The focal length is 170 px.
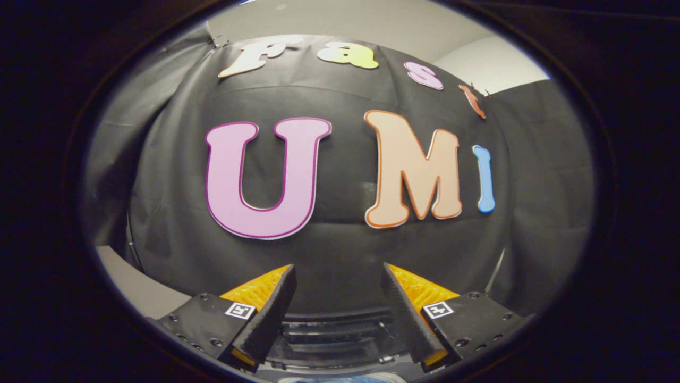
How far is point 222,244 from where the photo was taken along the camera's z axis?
12.64 inches

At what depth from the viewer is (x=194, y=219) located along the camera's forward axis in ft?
1.017

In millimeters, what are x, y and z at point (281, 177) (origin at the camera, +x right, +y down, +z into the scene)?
(-134, -52, 356)

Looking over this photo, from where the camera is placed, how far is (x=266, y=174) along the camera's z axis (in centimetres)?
35.0

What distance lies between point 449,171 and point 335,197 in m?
0.340

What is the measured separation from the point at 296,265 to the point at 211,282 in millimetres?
258

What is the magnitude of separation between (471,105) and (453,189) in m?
0.571

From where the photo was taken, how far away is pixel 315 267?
0.356 meters

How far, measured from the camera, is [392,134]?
40.9cm

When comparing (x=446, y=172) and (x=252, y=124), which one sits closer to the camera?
(x=252, y=124)

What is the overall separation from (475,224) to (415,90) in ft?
1.857

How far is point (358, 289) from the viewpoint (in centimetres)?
37.1

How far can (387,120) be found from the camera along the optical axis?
16.25 inches

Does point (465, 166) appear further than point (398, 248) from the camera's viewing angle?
Yes

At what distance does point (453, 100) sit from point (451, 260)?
0.706 m

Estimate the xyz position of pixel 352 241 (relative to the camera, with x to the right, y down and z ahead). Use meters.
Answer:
(0.020, 0.108, 0.374)

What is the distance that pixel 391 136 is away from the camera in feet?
1.334

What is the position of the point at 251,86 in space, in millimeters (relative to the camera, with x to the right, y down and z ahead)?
(-272, -378, 355)

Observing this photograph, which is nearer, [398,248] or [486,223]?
[398,248]

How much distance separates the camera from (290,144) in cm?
35.9

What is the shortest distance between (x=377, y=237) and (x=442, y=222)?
0.201 metres
